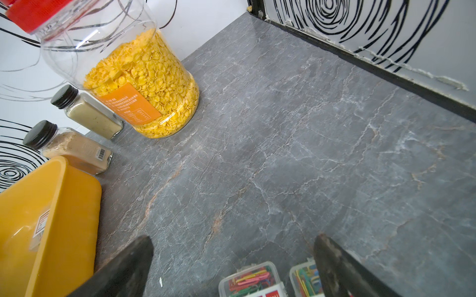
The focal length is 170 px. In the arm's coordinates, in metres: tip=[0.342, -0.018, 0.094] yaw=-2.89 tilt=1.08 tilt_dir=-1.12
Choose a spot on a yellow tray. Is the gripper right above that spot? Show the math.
Yellow tray: at (47, 269)
Spot straight below the gripper: (263, 252)
Gap right in the image ≈ -0.211 m
Gap up in the image ≈ -0.015 m
Image right, in the arm's axes = (cos(yaw), sin(yaw)) = (cos(-2.89), sin(-2.89)) = (-0.969, -0.249)
Image up, in the arm's axes = (-sin(yaw), cos(yaw)) = (0.249, -0.969)
Move = gap right × image right + gap up × image up = -0.211 × (-0.969, -0.249) + (-0.015) × (0.249, -0.969) = (0.201, 0.067) m
New position = tip + move = (0.342, -0.018) + (0.201, 0.067) = (0.543, 0.049) m
Distance to move = √(0.201² + 0.067²) = 0.212 m
Lined up (within 0.02 m)? 0.212 ≥ 0.02, so no
